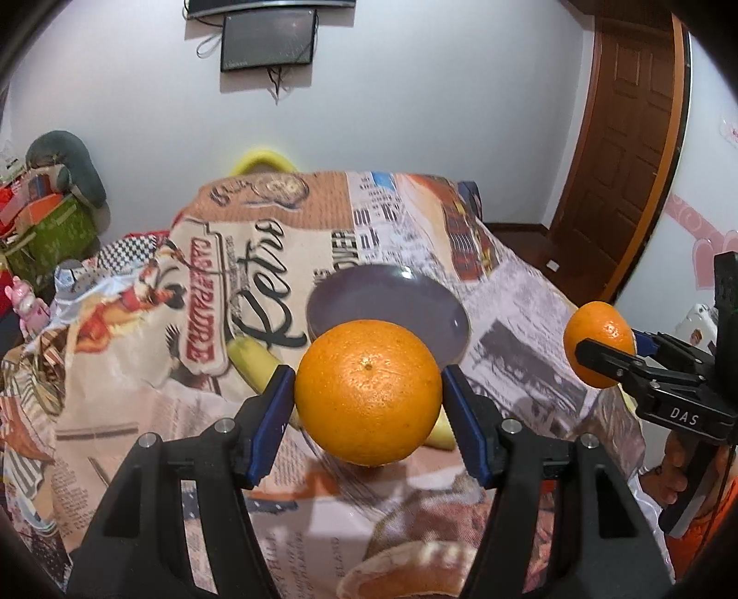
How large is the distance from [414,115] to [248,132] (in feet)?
2.665

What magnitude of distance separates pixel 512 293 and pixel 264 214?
448mm

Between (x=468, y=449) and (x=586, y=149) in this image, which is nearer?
(x=468, y=449)

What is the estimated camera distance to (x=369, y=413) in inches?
3.64

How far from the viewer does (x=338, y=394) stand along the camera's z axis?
9.7 cm

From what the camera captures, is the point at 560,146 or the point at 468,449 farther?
the point at 560,146

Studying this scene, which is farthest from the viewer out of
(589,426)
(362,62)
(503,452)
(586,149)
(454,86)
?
(586,149)

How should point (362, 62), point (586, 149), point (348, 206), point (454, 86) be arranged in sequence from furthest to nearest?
point (586, 149) > point (454, 86) > point (362, 62) > point (348, 206)

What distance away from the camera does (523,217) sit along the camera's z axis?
192.3 centimetres

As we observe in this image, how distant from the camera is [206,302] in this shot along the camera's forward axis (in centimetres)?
32.6

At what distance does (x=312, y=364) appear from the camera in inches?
4.24

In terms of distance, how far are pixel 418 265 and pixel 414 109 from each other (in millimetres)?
1177

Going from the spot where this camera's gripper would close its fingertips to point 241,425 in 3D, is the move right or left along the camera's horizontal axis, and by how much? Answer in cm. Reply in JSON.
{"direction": "left", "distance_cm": 3.9}

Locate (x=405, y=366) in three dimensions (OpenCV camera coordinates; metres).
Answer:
(0.013, 0.025, 0.102)

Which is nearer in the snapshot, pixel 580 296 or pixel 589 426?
pixel 589 426

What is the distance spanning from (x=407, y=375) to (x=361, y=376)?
17 mm

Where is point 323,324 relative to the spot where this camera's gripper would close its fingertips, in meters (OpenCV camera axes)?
(-0.052, -0.004, 0.180)

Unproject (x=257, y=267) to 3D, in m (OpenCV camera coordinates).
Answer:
(-0.160, -0.042, 0.379)

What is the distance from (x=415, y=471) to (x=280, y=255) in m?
0.352

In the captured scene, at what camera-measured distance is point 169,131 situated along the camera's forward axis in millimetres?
874

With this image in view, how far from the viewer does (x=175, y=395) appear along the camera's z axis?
20.7 centimetres

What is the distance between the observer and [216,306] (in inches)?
13.07

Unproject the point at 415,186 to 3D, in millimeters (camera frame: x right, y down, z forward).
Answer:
(106, -257, 619)

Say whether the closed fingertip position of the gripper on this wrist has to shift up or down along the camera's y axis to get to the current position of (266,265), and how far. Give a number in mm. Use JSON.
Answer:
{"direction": "up", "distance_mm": 81}

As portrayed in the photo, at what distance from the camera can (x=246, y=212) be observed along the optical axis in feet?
1.561

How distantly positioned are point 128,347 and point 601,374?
43.3cm

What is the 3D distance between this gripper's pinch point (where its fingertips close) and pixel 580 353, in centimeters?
14.0
